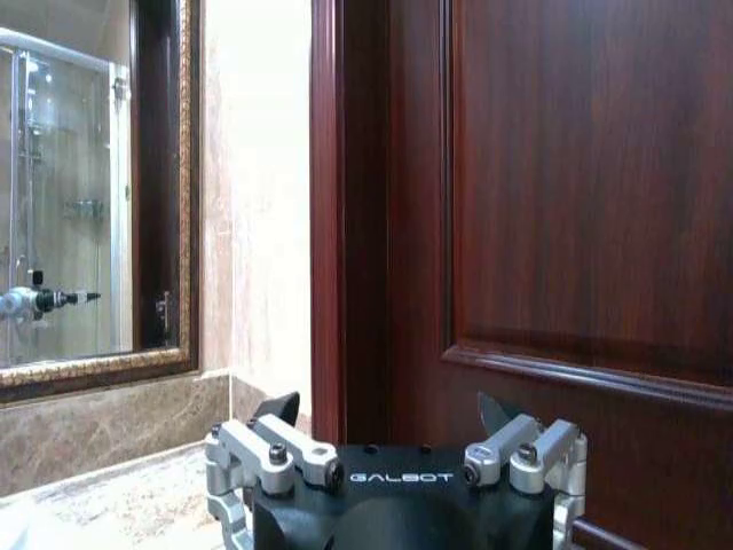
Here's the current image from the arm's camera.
### Checking: how far is the point at (246,45) from my camera right now? Report lengths in centimeters. Tell me briefly.
That's 92.3cm.

### Please tell me the depth of the point at (549,220) as seen from the camera. Report lengths in centimeters. Tell me briefly.
It's roughly 46.6cm from the lens.

### Where along the depth axis is the point at (288,336), counting from the camera? Report lengths in centimeters. Tell me briefly.
75.5cm.

### How far is the point at (352,122) from where the picture was taken? Report lengths in centimeters. Tell me briefly.
Approximately 62.6cm.

